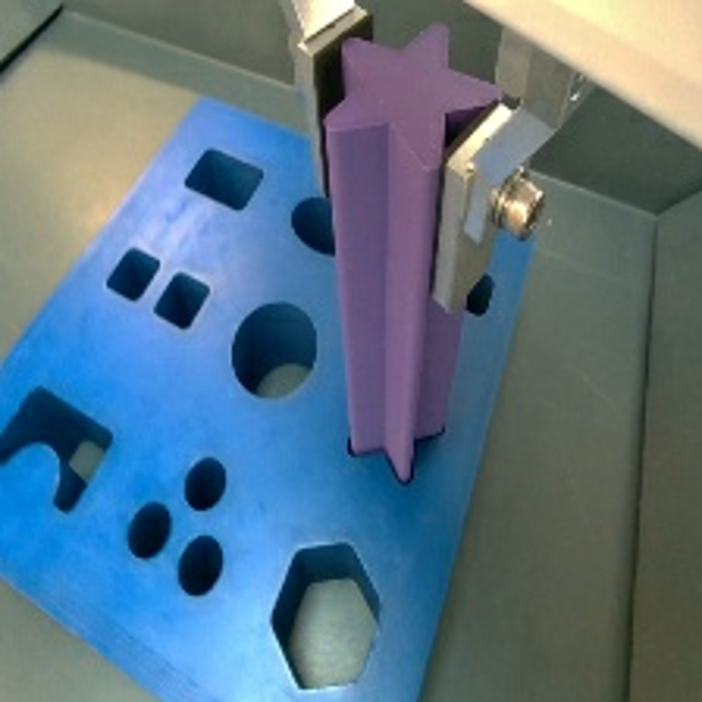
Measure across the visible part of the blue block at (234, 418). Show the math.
Physical span ≈ 23.7 cm
Opposite edges: (6, 358), (473, 482)
Span in pixels = √((473 − 6)² + (482 − 358)²) = 483 px
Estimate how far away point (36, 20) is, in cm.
43.5
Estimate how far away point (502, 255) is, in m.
0.281
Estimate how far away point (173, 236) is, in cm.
28.2
